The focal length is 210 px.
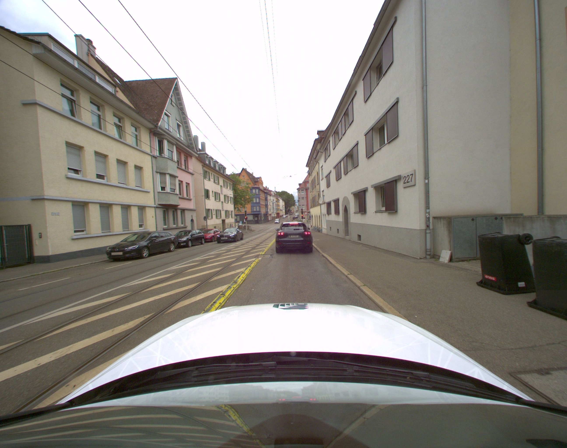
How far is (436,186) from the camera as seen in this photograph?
7.05 meters

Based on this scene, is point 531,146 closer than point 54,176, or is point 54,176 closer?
point 531,146

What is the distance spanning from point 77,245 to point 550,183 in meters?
20.2

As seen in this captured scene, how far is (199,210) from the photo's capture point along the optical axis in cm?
3045

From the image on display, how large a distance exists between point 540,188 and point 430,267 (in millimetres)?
3954

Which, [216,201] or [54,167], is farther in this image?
[216,201]

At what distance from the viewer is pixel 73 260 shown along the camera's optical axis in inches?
460

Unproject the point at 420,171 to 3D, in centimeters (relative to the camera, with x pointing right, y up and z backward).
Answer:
(441, 167, -702)

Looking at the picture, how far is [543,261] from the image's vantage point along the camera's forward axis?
2.96 metres

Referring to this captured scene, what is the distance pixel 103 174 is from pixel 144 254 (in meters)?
7.05

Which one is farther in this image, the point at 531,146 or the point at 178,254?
the point at 178,254

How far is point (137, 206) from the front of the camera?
1696 centimetres

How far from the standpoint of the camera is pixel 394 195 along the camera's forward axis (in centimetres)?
838

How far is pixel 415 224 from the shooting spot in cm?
727

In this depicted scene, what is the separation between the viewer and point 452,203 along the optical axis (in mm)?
7068

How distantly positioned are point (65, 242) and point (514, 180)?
19.9 metres

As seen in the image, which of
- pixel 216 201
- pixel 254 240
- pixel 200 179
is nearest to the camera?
pixel 254 240

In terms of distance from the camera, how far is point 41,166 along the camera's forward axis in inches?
412

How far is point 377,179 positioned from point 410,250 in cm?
392

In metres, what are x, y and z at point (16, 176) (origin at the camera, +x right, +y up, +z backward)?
(-13.40, 2.27, -10.49)

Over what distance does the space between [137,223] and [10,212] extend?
6.62 meters

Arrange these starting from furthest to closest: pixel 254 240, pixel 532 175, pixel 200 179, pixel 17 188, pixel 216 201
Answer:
pixel 216 201 > pixel 200 179 > pixel 254 240 > pixel 17 188 > pixel 532 175

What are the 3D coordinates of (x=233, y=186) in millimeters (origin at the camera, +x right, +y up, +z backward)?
(-13338, 8909, -52908)
